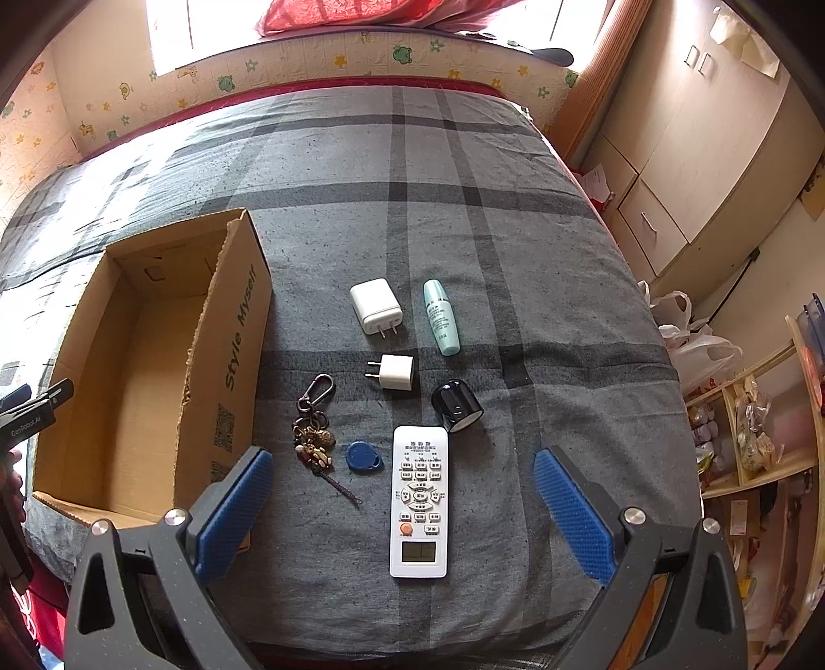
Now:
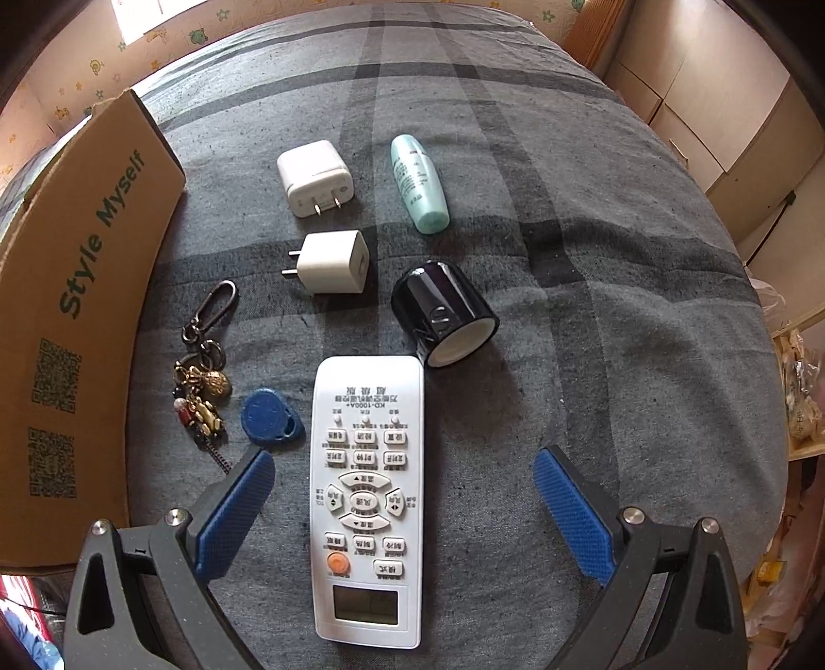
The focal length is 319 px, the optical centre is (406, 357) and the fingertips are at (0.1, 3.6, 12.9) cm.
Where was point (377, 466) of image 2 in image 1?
[427, 479]
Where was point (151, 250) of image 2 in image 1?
[260, 340]
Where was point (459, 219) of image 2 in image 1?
[464, 346]
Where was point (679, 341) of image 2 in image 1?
[588, 415]
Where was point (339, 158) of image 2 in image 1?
[394, 298]
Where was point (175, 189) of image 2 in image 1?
[269, 292]
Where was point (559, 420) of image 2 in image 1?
[513, 458]
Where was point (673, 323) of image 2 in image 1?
[585, 405]
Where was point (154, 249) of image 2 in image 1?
[261, 339]
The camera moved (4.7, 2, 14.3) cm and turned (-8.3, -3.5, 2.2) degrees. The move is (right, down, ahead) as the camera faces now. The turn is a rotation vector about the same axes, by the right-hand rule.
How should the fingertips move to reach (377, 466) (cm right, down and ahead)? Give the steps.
In image 1: (427, 479)
Lens distortion: small
With the camera's turn undone = (427, 479) rotated by (8.3, 3.5, -2.2) degrees = (449, 428)
Shift in x = 449 - 377 = 72 px
Pixels from centre = 449 - 406 = 43 px
Depth = (focal length * move right - pixels from centre * move ahead) / shift = (319 * 4.7 - 43 * 14.3) / 72 = (1499.3 - 614.9) / 72 = 884.4 / 72 = 12.3 cm
Right of the camera: about -1.2 cm
Down from the camera: about 4.4 cm
From the fingertips = (right, down, depth) - fingertips = (-1.2, 4.4, 12.3) - (0.1, 3.6, 12.9) = (-1.3, 0.8, -0.6) cm
Between the fingers? yes
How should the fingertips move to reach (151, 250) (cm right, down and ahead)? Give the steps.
In image 1: (260, 340)
Lens distortion: too large to triangulate
Depth by eye: about 16.3 cm
Right of the camera: about -18.2 cm
Down from the camera: about -7.7 cm
From the fingertips = (right, down, depth) - fingertips = (-18.2, -7.7, 16.3) - (0.1, 3.6, 12.9) = (-18.3, -11.3, 3.4) cm
Between the fingers? no
